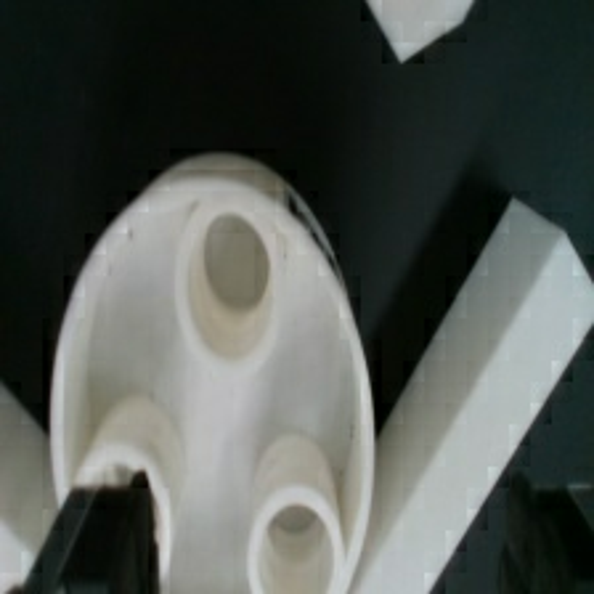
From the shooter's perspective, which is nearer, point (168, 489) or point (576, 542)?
point (576, 542)

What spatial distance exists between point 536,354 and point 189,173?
0.370ft

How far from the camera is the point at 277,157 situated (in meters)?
0.15

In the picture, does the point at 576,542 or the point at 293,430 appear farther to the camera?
the point at 293,430

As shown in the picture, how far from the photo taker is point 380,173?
149 mm

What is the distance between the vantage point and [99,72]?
139 mm

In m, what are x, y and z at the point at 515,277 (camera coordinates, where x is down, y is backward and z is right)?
(-0.003, -0.135, 0.069)

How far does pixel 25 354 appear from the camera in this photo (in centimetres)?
15.4

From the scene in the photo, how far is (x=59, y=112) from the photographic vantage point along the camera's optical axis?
0.14m

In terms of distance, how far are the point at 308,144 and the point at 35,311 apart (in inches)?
4.10

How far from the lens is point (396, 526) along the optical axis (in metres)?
0.14

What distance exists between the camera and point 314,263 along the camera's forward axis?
0.12 m

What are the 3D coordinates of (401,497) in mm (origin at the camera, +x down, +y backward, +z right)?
(39, -140, 34)

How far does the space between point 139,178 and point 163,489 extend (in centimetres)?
6.0

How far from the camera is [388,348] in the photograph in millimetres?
161

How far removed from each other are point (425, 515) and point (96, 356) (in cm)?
11.5

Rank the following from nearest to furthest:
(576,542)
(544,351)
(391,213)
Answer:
1. (576,542)
2. (544,351)
3. (391,213)

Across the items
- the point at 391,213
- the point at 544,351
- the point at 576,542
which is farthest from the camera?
the point at 391,213

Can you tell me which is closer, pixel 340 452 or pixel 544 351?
pixel 544 351

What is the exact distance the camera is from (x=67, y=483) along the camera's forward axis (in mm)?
132

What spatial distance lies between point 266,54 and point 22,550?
121 mm

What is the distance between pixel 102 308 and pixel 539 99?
0.16m

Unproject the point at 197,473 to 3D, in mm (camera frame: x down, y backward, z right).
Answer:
(38, -156, -39)
